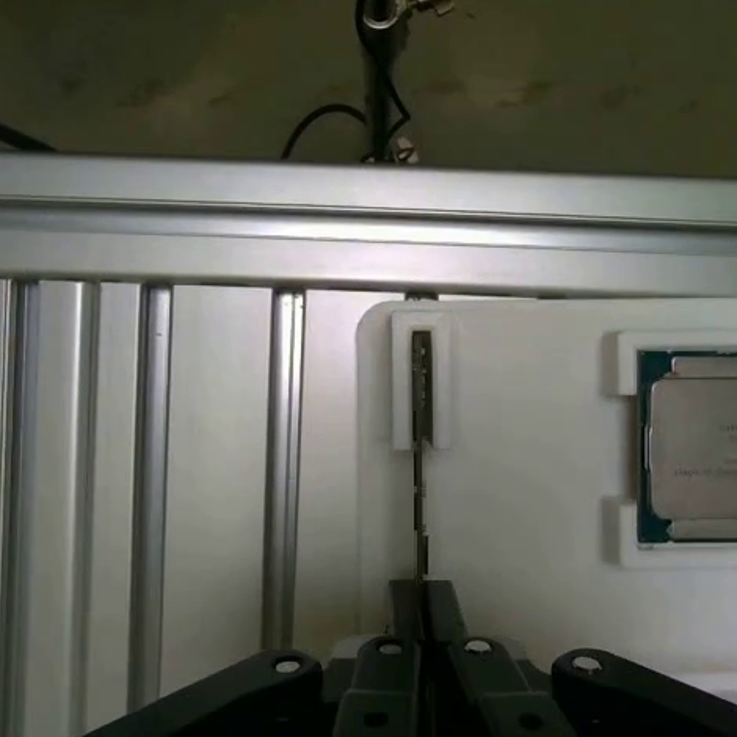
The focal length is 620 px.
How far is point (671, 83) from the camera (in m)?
1.065
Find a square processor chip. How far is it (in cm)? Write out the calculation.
Location: (723, 414)
Edges: (722, 353), (722, 540)
Size in pixels = 540 − 353 = 187 px
Actual size ≈ 5.0 cm
Distance from the camera = focal length × actual size ÷ size in pixels = 620 × 5.0 ÷ 187 = 16.6 cm
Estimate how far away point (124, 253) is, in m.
0.183
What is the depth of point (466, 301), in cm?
18.0
